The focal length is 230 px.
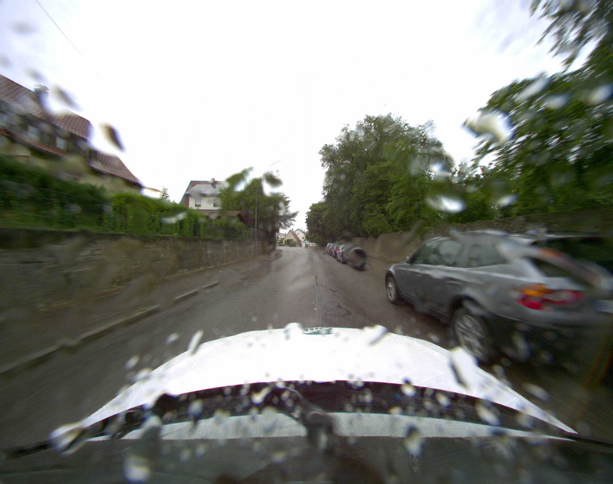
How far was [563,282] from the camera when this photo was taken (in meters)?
2.30

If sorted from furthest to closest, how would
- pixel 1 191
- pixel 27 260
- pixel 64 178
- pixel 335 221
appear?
pixel 335 221, pixel 64 178, pixel 1 191, pixel 27 260

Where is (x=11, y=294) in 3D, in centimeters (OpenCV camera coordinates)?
(-571, 101, 437)

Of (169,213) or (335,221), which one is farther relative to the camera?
(335,221)

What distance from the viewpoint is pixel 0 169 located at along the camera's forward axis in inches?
200

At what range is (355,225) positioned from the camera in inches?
1047

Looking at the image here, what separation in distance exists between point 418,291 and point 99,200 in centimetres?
955

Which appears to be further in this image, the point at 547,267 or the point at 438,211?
the point at 438,211

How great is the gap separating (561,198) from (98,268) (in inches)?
496

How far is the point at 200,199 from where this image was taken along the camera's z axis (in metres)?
32.5

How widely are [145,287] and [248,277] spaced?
4051 mm

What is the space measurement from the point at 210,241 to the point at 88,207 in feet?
20.2

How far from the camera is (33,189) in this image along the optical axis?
5612mm

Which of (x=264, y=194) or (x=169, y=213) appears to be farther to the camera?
(x=264, y=194)

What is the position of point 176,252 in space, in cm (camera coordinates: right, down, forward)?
(-574, 51, 979)

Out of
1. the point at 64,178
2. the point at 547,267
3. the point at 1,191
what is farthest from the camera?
the point at 64,178

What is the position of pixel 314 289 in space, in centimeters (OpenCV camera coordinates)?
(13, 159, 764)

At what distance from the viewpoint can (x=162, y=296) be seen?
6.43 m

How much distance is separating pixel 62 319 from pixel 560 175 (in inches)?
436

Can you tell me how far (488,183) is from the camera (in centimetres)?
595

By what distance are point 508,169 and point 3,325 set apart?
37.0 ft

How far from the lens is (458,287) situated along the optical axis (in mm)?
3144

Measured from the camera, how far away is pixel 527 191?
5.62m
